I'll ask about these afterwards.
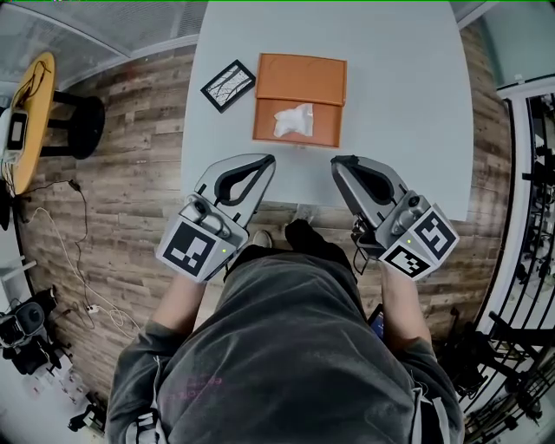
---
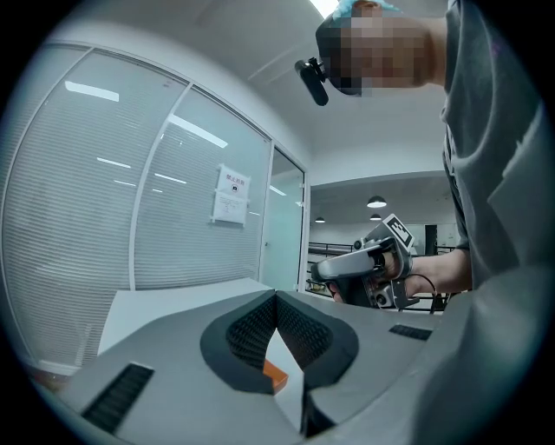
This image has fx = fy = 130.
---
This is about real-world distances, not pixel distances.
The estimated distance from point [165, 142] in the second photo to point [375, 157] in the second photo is 2.52 meters.
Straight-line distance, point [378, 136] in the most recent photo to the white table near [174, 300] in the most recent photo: 3.07 meters.
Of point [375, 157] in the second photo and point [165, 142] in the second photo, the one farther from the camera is point [375, 157] in the second photo.
